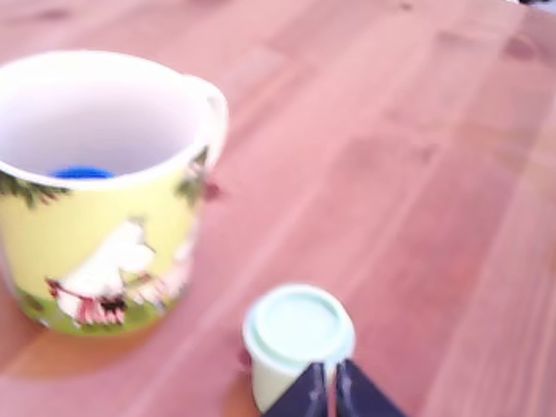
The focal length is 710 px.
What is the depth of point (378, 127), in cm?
40.9
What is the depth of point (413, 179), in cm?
37.4
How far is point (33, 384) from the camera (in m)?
0.25
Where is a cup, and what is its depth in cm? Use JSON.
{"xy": [93, 247], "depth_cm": 23.4}
